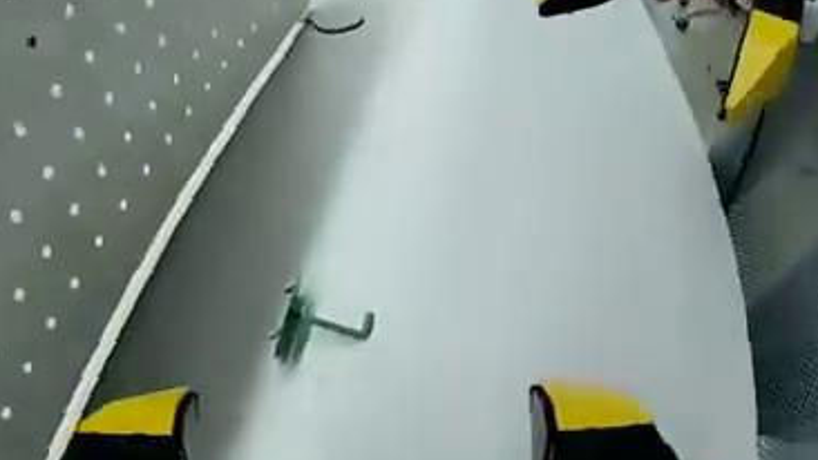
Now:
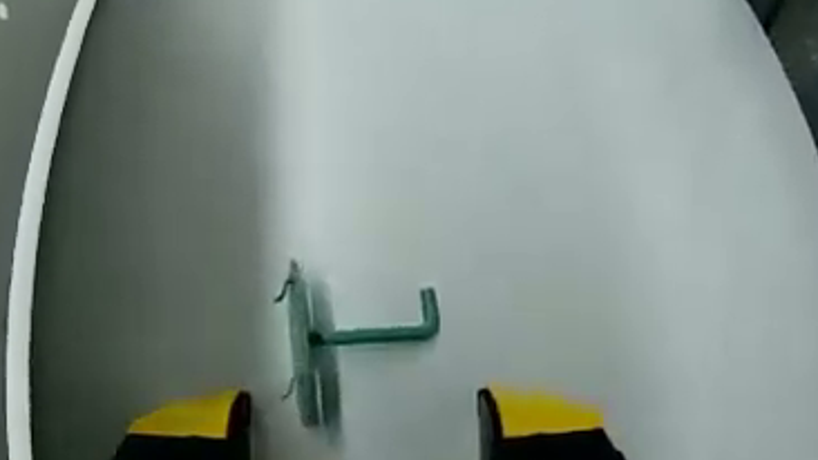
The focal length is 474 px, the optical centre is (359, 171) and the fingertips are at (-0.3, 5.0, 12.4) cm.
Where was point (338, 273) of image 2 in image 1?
[332, 288]
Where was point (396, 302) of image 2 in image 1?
[352, 314]
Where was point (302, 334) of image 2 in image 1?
[292, 304]
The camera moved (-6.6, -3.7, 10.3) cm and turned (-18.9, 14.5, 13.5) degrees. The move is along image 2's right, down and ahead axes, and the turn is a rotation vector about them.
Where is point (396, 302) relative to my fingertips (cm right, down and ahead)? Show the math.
Same point in image 1: (352, 314)
Lens distortion: small
Without the rotation = (352, 314) rotated by (18.9, -14.5, -13.5) degrees = (247, 168)
Shift in x = 247 - 396 = -149 px
Pixels from centre = 247 - 359 = -112 px
Depth = (focal length * move right - pixels from centre * move ahead) / shift = (474 * (-6.6) - (-112) * 10.3) / (-149) = (-3128.4 - (-1153.6)) / (-149) = -1974.8 / (-149) = 13.3 cm
Right of the camera = (x - centre x) * depth / focal length = (396 - 359) * 13.3 / 474 = 1.0 cm
Down from the camera = (y - centre y) * depth / focal length = (302 - 171) * 13.3 / 474 = 3.7 cm
Offset = (right, down, depth) - fingertips = (1.0, 3.7, 13.3) - (-0.3, 5.0, 12.4) = (1.3, -1.3, 0.9) cm
Between the fingers? maybe
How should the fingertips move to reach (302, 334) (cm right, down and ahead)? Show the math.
Same point in image 1: (292, 304)
Lens distortion: small
Without the rotation = (292, 304) rotated by (18.9, -14.5, -13.5) degrees = (184, 175)
Shift in y = 175 - 334 = -159 px
Pixels from centre = 175 - 171 = 4 px
Depth = (focal length * move down - pixels from centre * move ahead) / shift = (474 * (-3.7) - 4 * 10.3) / (-159) = (-1753.8 - 41.2) / (-159) = -1795 / (-159) = 11.3 cm
Right of the camera ~ -1.4 cm
Down from the camera ~ 4.1 cm
Offset = (right, down, depth) - fingertips = (-1.4, 4.1, 11.3) - (-0.3, 5.0, 12.4) = (-1.1, -0.9, -1.1) cm
Between the fingers? yes
